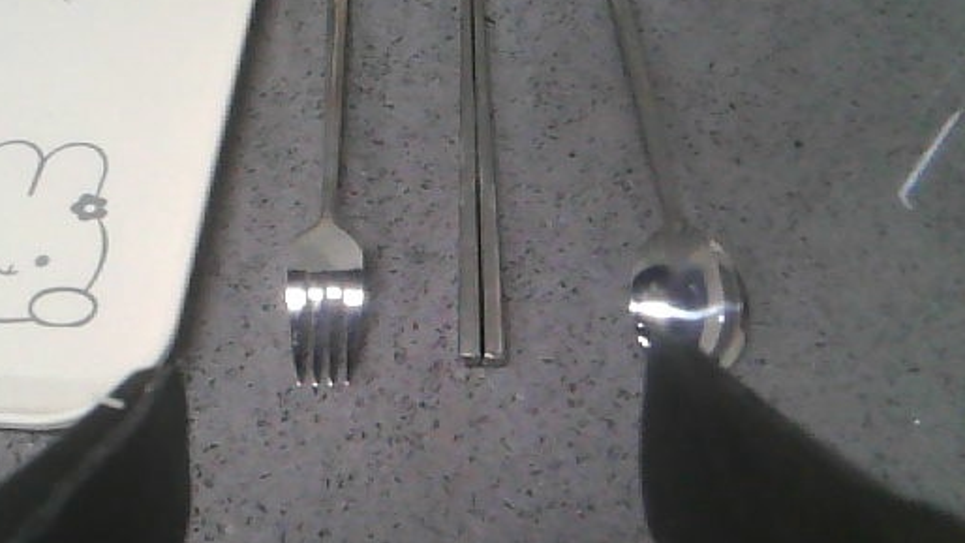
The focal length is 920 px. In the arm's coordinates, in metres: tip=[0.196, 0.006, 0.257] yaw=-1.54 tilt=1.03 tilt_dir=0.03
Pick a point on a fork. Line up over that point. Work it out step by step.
Fork: at (323, 286)
Where the gripper would land: below the image
Offset right in the image ≈ -0.032 m
Offset up in the image ≈ 0.106 m
Image right, in the arm's axes = (cos(yaw), sin(yaw)) = (cos(-1.54), sin(-1.54)) = (0.031, -1.000)
Image up, in the arm's axes = (-sin(yaw), cos(yaw)) = (1.000, 0.031)
Move = offset right × image right + offset up × image up = -0.032 × (0.031, -1.000) + 0.106 × (1.000, 0.031) = (0.105, 0.035) m
New position = tip + move = (0.196, 0.006) + (0.105, 0.035) = (0.301, 0.041) m
Distance to move = √(0.105² + 0.035²) = 0.111 m
Lined up already (within 0.02 m)? 0.111 ≥ 0.02, so no
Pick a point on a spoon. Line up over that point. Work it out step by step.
Spoon: at (686, 286)
Where the gripper would land: below the image
Offset right in the image ≈ 0.083 m
Offset up in the image ≈ 0.108 m
Image right, in the arm's axes = (cos(yaw), sin(yaw)) = (cos(-1.54), sin(-1.54)) = (0.031, -1.000)
Image up, in the arm's axes = (-sin(yaw), cos(yaw)) = (1.000, 0.031)
Move = offset right × image right + offset up × image up = 0.083 × (0.031, -1.000) + 0.108 × (1.000, 0.031) = (0.111, -0.080) m
New position = tip + move = (0.196, 0.006) + (0.111, -0.080) = (0.307, -0.074) m
Distance to move = √(0.111² + (-0.080)²) = 0.137 m
Lined up already (within 0.02 m)? 0.137 ≥ 0.02, so no
